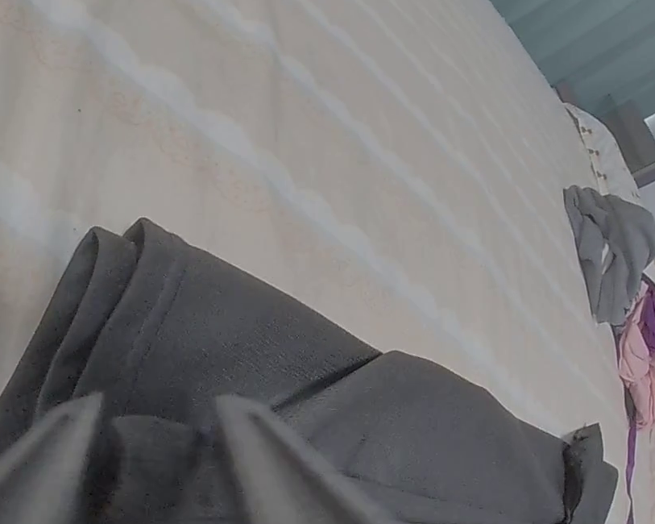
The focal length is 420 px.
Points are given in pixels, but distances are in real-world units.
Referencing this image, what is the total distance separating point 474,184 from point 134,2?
0.998 feet

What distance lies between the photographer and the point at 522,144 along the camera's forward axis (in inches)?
22.70

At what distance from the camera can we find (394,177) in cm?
25.9

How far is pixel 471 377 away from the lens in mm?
266

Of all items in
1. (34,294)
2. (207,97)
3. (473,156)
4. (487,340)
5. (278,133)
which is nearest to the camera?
(34,294)

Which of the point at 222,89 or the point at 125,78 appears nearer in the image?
the point at 125,78

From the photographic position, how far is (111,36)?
131 mm

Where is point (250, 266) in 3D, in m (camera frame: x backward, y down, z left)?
(-0.156, 0.002, 0.028)

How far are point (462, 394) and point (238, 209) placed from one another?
0.161 m

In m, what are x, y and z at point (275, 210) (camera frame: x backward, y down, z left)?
(-0.174, -0.021, 0.021)

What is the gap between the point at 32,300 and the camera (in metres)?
0.092

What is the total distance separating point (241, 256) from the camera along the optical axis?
15.3 centimetres

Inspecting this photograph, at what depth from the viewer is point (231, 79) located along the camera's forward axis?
17.6cm

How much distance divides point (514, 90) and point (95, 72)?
74.3 centimetres

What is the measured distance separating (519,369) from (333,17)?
0.295m

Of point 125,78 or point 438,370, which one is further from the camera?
point 438,370

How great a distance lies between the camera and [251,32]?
7.80 inches

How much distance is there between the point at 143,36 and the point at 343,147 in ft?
0.396

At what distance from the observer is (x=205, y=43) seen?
0.170 m

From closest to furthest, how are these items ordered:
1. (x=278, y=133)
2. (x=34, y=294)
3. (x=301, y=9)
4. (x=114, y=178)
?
(x=34, y=294), (x=114, y=178), (x=278, y=133), (x=301, y=9)

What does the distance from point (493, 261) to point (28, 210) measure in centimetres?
32.9

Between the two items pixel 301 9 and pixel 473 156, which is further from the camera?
pixel 473 156

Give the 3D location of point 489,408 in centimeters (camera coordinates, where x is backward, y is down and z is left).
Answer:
(-25.9, 8.7, -10.1)
